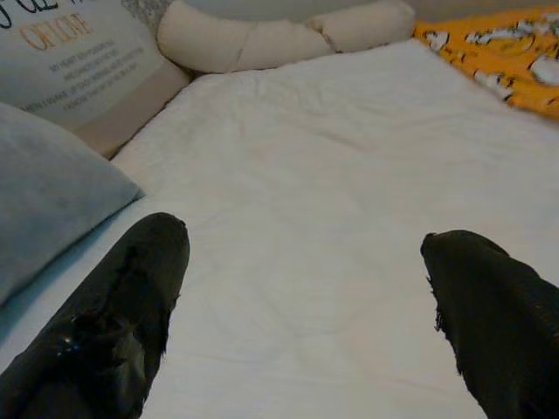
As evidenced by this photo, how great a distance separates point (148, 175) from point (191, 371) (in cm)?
40.3

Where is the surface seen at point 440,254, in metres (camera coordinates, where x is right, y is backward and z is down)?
(0.043, -0.094, 0.013)

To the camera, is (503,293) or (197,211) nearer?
(503,293)

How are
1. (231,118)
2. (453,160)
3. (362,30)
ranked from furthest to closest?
(362,30)
(231,118)
(453,160)

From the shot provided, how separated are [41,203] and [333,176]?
364 mm

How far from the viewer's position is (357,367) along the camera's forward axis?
27.8cm

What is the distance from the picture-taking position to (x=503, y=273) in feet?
0.236

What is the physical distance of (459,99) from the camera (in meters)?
0.632

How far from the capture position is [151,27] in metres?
1.007

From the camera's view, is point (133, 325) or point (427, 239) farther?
point (427, 239)

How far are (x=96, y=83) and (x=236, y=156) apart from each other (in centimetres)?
34.3

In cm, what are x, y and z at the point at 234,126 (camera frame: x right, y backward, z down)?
(-9.1, -72.7, -16.6)

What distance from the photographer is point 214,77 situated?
105.4 cm

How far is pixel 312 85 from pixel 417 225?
1.783 ft

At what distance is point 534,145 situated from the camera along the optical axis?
473mm

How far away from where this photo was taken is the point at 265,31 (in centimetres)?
103.1

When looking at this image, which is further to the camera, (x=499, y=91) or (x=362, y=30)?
(x=362, y=30)

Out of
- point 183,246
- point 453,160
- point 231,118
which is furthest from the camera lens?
point 231,118

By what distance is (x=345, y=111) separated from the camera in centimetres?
68.4

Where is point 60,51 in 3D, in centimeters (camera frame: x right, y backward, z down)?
(-40.1, -65.0, -28.7)

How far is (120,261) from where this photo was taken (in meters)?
0.072

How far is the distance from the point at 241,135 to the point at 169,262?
2.024 feet

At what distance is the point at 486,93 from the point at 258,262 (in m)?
0.526
